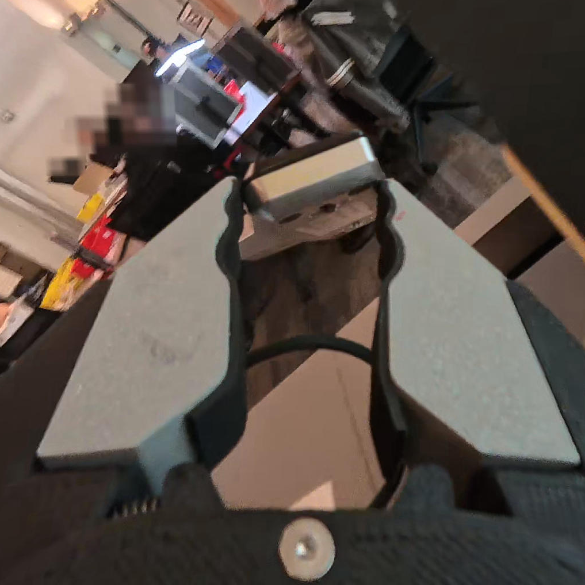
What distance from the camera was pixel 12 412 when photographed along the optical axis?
0.240 ft

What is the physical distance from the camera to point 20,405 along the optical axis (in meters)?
0.074

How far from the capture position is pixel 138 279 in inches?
3.76

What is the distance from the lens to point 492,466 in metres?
0.065

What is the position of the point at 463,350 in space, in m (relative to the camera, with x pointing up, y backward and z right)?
(-0.009, -0.079, 0.029)

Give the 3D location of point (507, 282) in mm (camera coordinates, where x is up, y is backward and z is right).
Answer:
(3, -92, 43)

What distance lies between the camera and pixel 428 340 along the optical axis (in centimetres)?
8.1

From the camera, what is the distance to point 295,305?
2577 mm

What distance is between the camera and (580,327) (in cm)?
60.4

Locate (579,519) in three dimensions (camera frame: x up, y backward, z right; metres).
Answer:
(-0.027, -0.059, 0.035)

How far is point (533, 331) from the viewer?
82 millimetres

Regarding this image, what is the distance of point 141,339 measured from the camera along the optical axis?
0.272 feet
